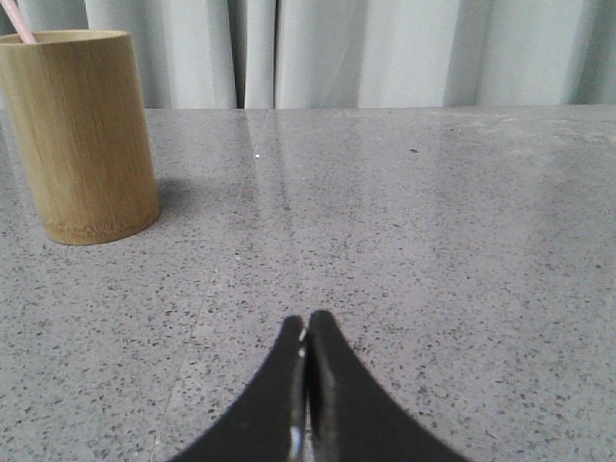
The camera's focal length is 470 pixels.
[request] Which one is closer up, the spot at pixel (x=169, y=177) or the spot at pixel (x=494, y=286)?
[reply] spot at pixel (x=494, y=286)
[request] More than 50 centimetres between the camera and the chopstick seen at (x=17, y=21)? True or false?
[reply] False
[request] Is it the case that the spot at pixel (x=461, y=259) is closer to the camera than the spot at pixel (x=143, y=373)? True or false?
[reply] False
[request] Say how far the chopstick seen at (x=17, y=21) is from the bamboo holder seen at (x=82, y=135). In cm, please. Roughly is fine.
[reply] 9
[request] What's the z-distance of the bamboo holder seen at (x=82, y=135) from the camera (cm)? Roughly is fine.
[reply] 29
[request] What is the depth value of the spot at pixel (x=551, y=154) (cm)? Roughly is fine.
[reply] 48
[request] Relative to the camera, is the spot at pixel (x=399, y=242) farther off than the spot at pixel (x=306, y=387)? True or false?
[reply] True
